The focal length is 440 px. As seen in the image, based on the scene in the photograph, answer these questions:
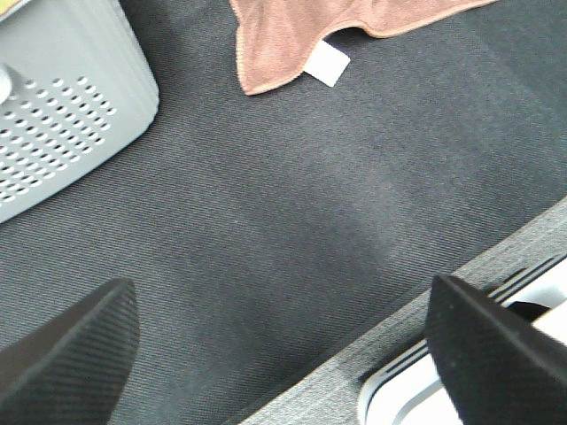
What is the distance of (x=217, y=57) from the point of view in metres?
0.37

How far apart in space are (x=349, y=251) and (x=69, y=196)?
0.22 m

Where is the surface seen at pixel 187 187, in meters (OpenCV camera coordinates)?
(-0.073, -0.005, 0.336)

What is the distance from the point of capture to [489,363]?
9.1 centimetres

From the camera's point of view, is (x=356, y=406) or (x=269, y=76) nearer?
(x=356, y=406)

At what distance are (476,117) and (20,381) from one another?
0.34 meters

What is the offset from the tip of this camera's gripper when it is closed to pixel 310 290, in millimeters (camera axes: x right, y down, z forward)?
(20, 37, 188)

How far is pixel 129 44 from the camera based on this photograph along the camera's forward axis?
0.947 feet

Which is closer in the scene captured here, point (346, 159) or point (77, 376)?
point (77, 376)

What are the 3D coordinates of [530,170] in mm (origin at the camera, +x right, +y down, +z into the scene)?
(183, -17, 326)

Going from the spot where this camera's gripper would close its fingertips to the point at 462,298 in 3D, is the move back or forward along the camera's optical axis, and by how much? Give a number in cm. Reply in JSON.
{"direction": "back", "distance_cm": 1.9}

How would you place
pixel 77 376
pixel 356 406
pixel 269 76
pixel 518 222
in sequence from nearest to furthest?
1. pixel 77 376
2. pixel 356 406
3. pixel 518 222
4. pixel 269 76

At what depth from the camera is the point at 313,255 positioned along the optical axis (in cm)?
31.6

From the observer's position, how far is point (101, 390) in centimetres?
9.8

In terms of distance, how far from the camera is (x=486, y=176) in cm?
32.7

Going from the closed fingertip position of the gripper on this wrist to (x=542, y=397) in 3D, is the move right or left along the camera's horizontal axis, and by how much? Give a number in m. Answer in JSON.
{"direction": "right", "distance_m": 0.043}

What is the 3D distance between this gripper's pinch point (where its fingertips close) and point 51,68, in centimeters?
19.2

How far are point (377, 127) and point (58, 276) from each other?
26.4cm

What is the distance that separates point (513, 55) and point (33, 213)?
396mm

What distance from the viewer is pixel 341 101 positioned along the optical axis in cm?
35.0

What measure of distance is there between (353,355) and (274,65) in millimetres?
227

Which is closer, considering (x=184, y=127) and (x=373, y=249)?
(x=373, y=249)

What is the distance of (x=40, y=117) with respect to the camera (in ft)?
0.84

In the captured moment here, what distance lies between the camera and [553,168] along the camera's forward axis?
326 mm

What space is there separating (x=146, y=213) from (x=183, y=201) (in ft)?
0.10

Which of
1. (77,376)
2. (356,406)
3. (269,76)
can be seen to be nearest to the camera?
(77,376)

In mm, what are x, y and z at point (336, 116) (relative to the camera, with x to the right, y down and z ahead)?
(43, -61, 346)
